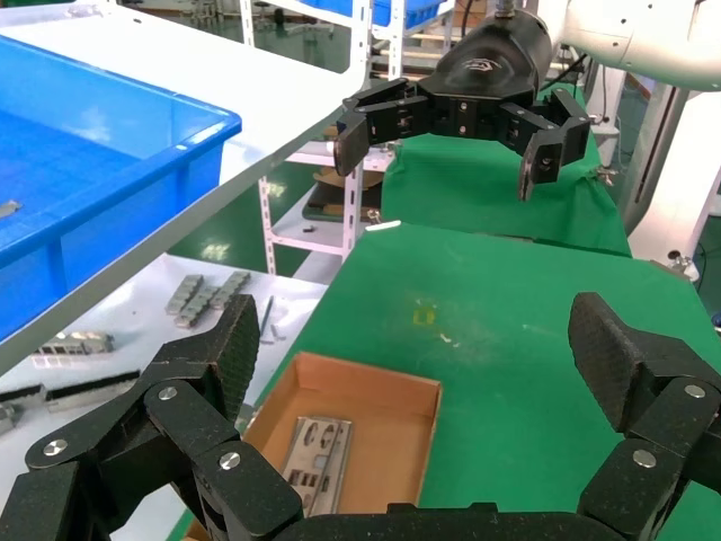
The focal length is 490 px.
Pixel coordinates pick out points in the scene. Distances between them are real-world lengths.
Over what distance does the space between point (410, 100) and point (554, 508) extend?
42.1 cm

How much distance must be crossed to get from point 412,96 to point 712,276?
105.72 inches

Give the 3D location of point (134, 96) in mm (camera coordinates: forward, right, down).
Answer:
(439, -199, -153)

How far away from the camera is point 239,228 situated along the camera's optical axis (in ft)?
7.79

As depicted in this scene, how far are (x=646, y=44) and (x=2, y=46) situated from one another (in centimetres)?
62.6

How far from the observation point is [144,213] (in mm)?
358

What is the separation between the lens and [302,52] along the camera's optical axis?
4.15m

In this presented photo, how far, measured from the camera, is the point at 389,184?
143.9cm

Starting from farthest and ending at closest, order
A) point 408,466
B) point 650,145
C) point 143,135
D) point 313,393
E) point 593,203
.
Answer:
point 650,145 > point 593,203 > point 313,393 > point 408,466 > point 143,135

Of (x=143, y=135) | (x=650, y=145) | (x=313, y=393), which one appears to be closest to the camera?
(x=143, y=135)

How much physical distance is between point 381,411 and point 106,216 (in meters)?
0.38

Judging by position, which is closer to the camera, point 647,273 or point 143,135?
point 143,135

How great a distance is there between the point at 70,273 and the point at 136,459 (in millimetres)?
247

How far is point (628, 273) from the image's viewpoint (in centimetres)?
85.0

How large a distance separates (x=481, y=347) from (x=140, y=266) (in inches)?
18.56

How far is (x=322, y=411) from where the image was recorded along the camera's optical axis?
1.905ft

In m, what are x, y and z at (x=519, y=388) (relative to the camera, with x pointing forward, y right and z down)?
(0.618, 0.204, 0.151)

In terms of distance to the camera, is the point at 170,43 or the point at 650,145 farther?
the point at 650,145

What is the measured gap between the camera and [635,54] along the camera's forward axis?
50.7 centimetres

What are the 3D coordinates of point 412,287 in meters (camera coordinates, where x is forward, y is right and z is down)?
(0.796, 0.086, 0.029)

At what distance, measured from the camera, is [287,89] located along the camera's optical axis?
0.70m

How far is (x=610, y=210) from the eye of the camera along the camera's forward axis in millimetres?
1295

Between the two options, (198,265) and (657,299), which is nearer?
(657,299)
